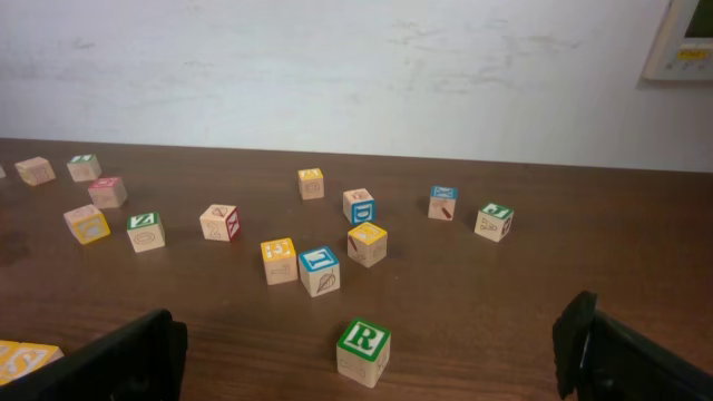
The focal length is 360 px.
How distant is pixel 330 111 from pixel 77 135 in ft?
1.610

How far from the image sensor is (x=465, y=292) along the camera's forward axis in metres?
0.342

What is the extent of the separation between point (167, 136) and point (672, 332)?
0.741 m

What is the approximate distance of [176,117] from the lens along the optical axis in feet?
2.092

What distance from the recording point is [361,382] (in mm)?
261

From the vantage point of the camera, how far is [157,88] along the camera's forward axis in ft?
2.017

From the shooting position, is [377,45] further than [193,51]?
No

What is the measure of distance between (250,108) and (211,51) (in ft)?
0.342

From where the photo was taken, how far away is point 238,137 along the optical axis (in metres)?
0.643

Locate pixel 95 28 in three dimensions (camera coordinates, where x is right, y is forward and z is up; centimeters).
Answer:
(-41.7, 57.8, 27.6)

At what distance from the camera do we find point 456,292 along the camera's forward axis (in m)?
0.343

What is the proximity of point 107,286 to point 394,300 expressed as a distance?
278 millimetres

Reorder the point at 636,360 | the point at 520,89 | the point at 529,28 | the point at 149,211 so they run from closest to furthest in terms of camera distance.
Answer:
the point at 636,360, the point at 149,211, the point at 529,28, the point at 520,89

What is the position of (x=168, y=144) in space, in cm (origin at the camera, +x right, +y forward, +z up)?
(-34.2, 66.6, 10.2)

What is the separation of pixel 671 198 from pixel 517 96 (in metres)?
0.255

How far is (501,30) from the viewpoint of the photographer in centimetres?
51.4

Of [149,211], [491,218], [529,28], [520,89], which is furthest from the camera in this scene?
[520,89]

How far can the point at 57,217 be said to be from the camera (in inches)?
17.95

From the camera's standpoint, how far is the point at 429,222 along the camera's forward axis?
1.469 ft

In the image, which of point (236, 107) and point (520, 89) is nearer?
point (520, 89)

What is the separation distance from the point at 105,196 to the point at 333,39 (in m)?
0.386

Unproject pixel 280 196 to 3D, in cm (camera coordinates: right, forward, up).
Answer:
(-10.2, 50.5, 0.4)

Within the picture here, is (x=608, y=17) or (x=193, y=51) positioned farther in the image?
(x=193, y=51)
